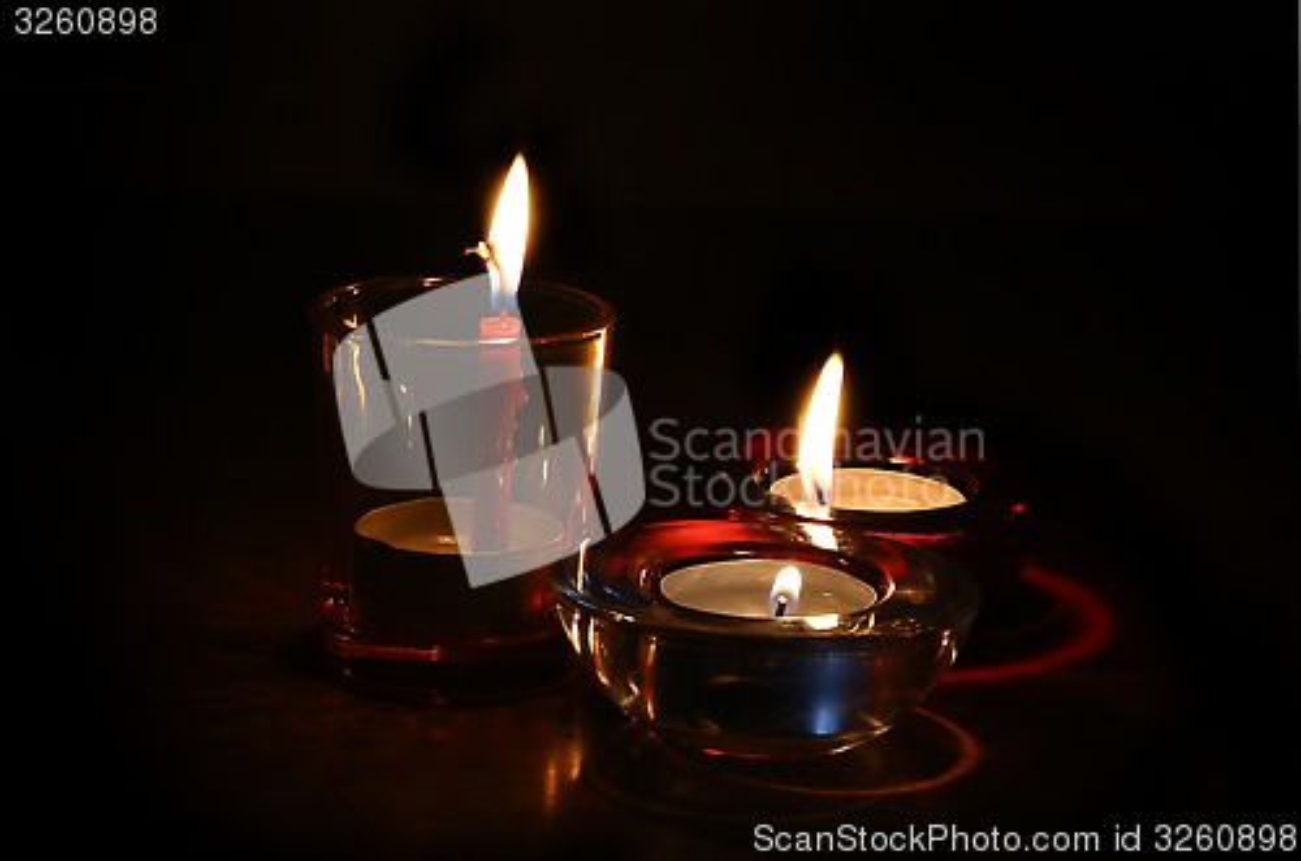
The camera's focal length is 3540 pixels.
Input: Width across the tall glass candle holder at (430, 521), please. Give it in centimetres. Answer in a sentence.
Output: The real width of the tall glass candle holder at (430, 521) is roughly 4.8 cm.
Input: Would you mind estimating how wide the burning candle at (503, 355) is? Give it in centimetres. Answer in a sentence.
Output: The breadth of the burning candle at (503, 355) is about 0.7 cm.
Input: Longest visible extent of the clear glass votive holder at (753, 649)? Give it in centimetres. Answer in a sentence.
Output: Lengthwise, the clear glass votive holder at (753, 649) comes in at around 6.7 cm.
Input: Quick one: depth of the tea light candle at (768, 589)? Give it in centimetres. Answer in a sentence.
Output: In this image, the depth of the tea light candle at (768, 589) is roughly 63.9 cm.
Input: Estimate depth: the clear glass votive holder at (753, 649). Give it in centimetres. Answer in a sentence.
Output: In camera coordinates, the clear glass votive holder at (753, 649) has a depth of 58.5 cm.
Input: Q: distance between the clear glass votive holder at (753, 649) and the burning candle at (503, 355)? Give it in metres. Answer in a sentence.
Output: The segment joining the clear glass votive holder at (753, 649) and the burning candle at (503, 355) has a length of 0.075 m.
